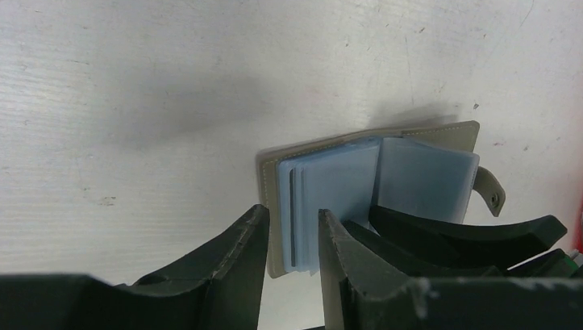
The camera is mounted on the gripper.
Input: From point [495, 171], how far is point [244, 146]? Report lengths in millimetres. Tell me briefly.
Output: Around 237 mm, point to point.
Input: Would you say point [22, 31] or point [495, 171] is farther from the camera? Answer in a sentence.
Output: I'd go with point [495, 171].
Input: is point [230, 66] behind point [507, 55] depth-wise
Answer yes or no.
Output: No.
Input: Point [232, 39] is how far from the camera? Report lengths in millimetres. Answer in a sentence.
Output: I'd say 176 mm.
